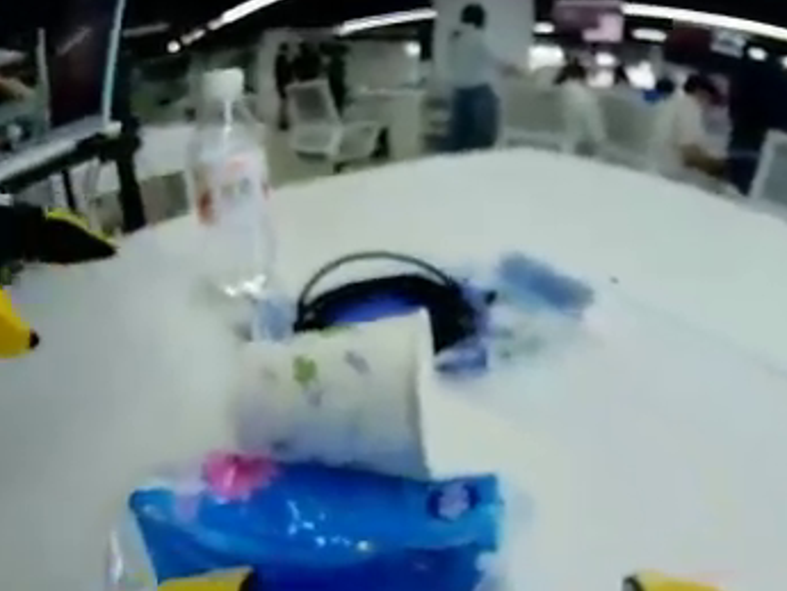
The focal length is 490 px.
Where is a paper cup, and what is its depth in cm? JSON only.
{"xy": [334, 398], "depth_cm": 17.8}
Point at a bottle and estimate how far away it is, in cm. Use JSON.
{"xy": [226, 154], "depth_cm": 29.6}
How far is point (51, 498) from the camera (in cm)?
18.0
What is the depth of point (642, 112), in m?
2.17
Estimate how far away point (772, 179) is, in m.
1.47
